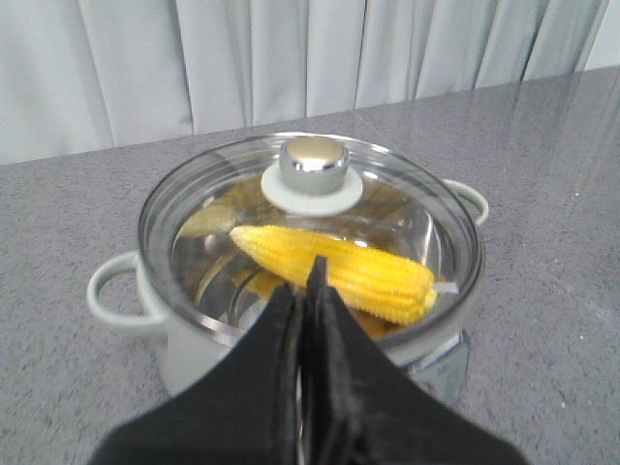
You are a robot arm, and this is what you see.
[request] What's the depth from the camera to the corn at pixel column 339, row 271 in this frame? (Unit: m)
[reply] 0.377 m
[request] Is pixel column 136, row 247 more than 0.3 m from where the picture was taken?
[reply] yes
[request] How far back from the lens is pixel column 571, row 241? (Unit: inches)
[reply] 21.8 in
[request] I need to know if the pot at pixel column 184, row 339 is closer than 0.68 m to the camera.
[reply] yes
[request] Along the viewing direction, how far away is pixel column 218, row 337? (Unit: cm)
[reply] 25.8 cm
